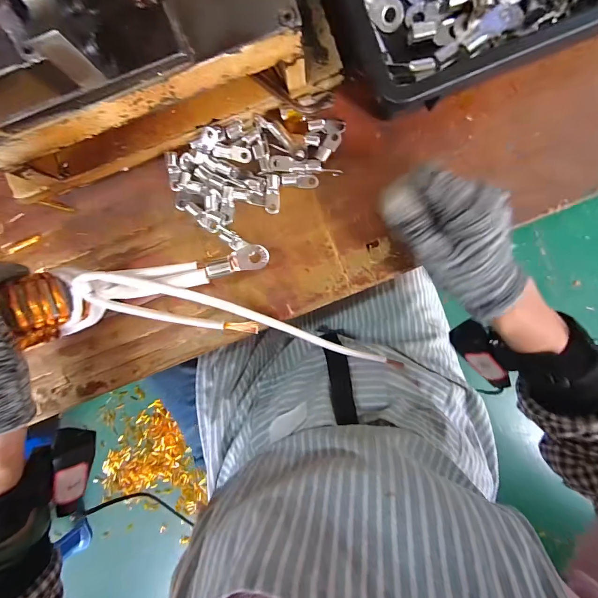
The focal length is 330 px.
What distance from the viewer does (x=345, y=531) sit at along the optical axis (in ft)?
0.68

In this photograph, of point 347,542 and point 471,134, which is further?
point 471,134

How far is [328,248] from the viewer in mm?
297

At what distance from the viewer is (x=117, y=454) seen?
1031mm

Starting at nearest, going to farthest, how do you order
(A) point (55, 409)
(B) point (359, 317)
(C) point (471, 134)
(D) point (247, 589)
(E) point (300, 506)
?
(D) point (247, 589)
(E) point (300, 506)
(C) point (471, 134)
(A) point (55, 409)
(B) point (359, 317)

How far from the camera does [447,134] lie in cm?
28.6

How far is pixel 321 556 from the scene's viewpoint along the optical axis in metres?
0.19

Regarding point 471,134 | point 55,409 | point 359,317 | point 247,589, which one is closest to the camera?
point 247,589

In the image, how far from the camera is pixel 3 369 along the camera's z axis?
0.21 meters

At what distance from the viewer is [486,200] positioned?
8.17 inches

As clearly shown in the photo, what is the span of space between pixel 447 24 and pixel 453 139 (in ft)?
0.31

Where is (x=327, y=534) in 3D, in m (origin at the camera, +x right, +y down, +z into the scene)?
(0.018, 0.148, 0.208)

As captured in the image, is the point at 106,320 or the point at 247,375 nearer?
the point at 106,320

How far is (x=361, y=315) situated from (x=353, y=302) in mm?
24

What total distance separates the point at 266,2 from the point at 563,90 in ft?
0.82

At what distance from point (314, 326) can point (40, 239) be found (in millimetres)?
377

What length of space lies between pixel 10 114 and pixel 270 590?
1.025 feet

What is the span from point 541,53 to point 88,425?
125.6 cm

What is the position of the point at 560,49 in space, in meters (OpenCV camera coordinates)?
(0.218, -0.208, 0.276)

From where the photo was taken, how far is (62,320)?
23.8 cm

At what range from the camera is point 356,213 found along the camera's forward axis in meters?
0.29

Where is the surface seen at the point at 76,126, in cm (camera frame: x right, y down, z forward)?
(-15.4, -12.0, 22.9)

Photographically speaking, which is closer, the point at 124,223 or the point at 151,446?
the point at 124,223
